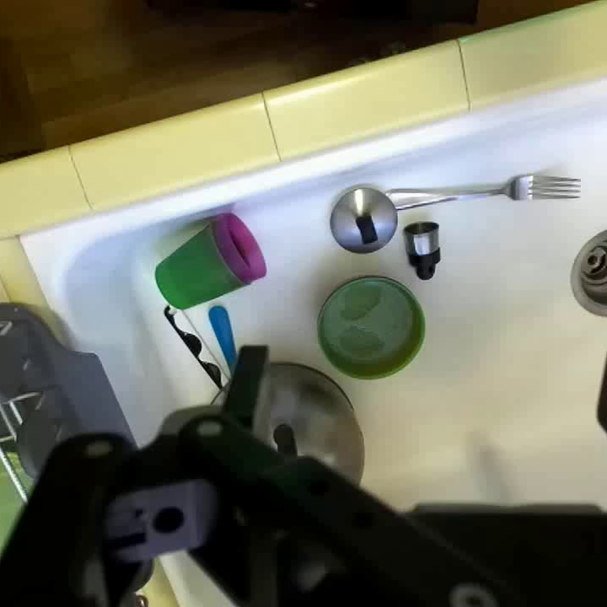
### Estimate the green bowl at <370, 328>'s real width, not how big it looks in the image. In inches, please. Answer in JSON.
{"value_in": 4.7}

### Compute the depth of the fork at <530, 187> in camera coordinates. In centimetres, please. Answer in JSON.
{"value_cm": 66.6}

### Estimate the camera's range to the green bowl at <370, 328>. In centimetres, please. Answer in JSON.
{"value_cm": 69.3}

